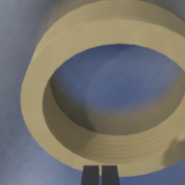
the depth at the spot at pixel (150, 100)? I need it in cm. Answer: 18
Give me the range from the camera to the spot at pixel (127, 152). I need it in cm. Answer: 19
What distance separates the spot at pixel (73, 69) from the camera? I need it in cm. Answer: 17
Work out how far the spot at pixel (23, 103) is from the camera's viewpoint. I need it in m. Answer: 0.16
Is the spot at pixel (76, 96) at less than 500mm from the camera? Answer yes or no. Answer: Yes
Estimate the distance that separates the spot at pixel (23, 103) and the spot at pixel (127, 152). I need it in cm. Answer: 7
